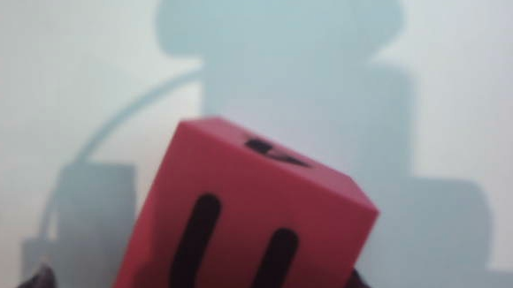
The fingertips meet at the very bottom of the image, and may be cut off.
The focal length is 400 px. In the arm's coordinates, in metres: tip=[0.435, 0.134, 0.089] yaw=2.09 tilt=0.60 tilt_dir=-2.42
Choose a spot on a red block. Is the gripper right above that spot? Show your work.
Red block: pixel (250, 231)
Going straight down, the gripper lands at: (197, 275)
Offset right in the picture ~ 0.013 m
Offset up in the picture ~ 0.012 m
Picture right, in the arm's axes = (cos(yaw), sin(yaw)) = (cos(2.09), sin(2.09)) = (-0.496, 0.868)
Picture up, in the arm's axes = (-sin(yaw), cos(yaw)) = (-0.868, -0.496)
Move = offset right * picture right + offset up * picture up = 0.013 * (-0.496, 0.868) + 0.012 * (-0.868, -0.496) = (-0.017, 0.005) m
Goal = tip + move = (0.435, 0.134) + (-0.017, 0.005) = (0.418, 0.139) m
Length of the move = sqrt((-0.017)**2 + 0.005**2) = 0.018 m
Lined up (within 0.02 m)? 0.018 < 0.02, so yes
